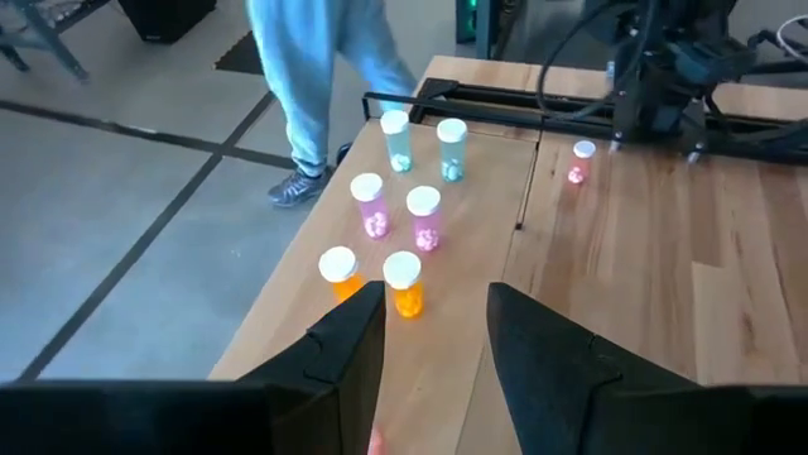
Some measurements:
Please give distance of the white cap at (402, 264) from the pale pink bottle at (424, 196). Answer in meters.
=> 0.065 meters
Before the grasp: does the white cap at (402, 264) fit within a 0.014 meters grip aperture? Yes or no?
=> no
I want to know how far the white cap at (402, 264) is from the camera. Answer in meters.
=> 0.287 meters
